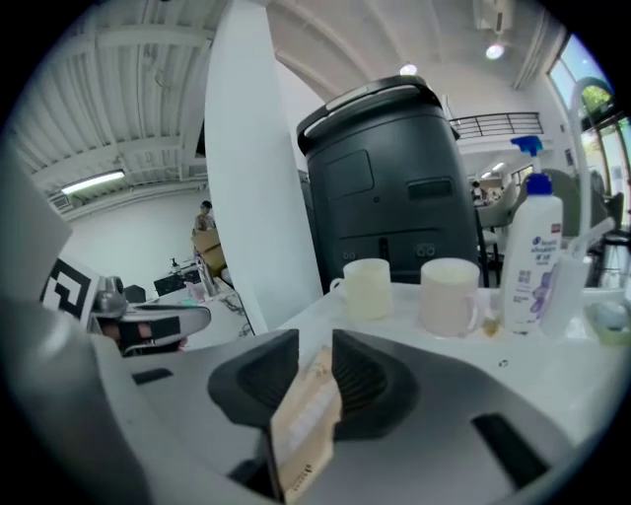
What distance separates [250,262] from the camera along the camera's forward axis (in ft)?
1.158

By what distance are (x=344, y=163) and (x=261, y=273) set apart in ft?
1.336

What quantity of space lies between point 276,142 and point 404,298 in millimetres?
551

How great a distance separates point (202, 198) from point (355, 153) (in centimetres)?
367.4

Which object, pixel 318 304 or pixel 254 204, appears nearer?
pixel 318 304

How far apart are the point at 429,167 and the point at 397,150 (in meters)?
0.095

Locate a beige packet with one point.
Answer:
(306, 419)

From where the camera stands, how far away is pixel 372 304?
0.245 meters

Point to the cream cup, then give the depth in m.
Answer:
(369,289), 0.241 m

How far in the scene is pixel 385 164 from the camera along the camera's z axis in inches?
13.89

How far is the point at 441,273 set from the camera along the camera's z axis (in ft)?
0.560

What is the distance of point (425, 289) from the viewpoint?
18.7 cm

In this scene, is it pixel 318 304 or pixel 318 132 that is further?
pixel 318 132

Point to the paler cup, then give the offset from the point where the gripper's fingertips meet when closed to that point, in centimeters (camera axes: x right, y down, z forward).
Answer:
(449, 293), offset (17.3, -0.4, 4.3)

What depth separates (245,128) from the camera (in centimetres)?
32.1

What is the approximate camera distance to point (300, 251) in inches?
18.33

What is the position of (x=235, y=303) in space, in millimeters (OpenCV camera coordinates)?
(-282, 167, 459)

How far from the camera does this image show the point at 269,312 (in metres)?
0.382

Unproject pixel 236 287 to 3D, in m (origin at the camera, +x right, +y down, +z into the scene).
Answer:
(-0.285, 0.115, 0.477)

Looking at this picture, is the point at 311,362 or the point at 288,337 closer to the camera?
the point at 288,337
